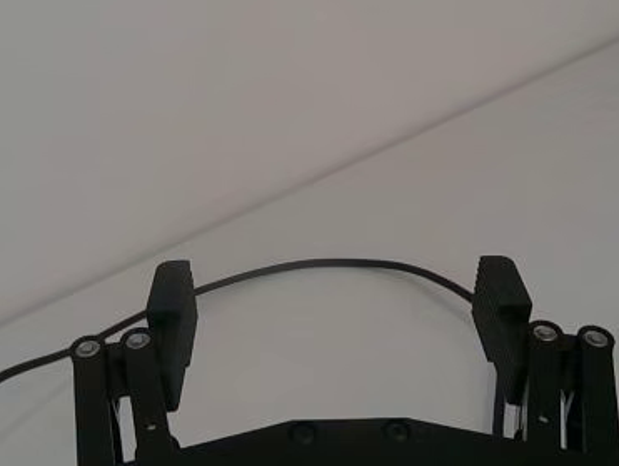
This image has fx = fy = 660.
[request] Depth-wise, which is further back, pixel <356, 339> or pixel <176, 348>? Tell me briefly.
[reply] That would be pixel <356, 339>.
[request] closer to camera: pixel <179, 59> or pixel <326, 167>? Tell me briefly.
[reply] Pixel <179, 59>.
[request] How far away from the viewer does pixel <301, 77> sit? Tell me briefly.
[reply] That's 47.9 cm.
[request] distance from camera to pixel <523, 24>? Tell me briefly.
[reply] About 57.4 cm from the camera.
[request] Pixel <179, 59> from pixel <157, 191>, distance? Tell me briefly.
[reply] Around 9.1 cm.
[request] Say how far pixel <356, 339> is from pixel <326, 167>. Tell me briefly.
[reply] Around 19.3 cm, point to point.
